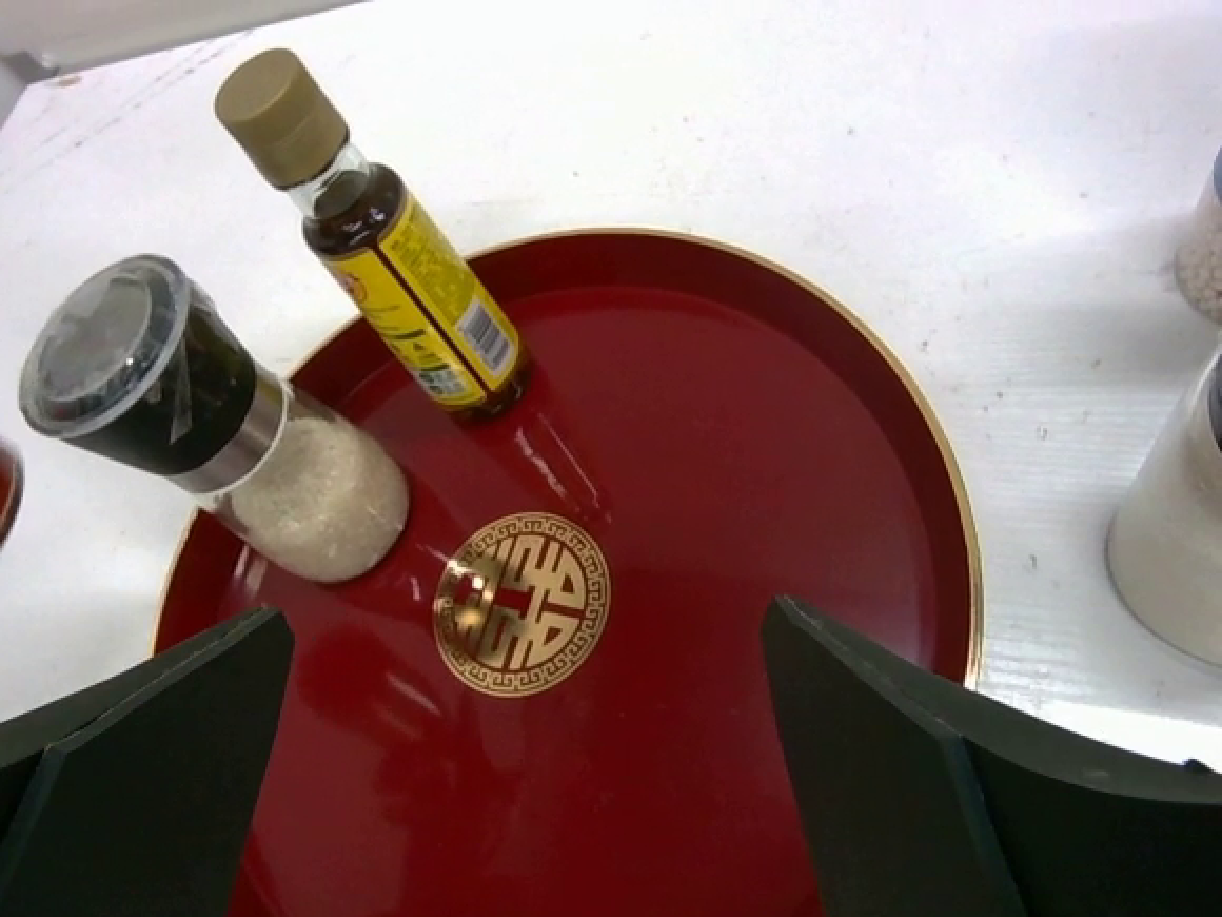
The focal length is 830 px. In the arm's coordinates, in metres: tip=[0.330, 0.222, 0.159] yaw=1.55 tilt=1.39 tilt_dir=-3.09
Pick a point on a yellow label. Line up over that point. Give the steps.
Yellow label: at (390, 241)
Spot straight below the gripper: (697, 767)
Error right in the picture ≈ -0.059 m
Error up in the picture ≈ 0.148 m
Picture right, in the arm's axes = (cos(yaw), sin(yaw)) = (cos(1.55), sin(1.55)) = (0.021, 1.000)
Picture up, in the arm's axes = (-sin(yaw), cos(yaw)) = (-1.000, 0.021)
Move = error right · picture right + error up · picture up = -0.059 · (0.021, 1.000) + 0.148 · (-1.000, 0.021) = (-0.149, -0.056) m
Goal = tip + move = (0.330, 0.222) + (-0.149, -0.056) = (0.181, 0.166) m
Distance to move = √((-0.149)² + (-0.056)²) = 0.159 m
Lined up before moving (within 0.02 m)? 0.159 ≥ 0.02, so no
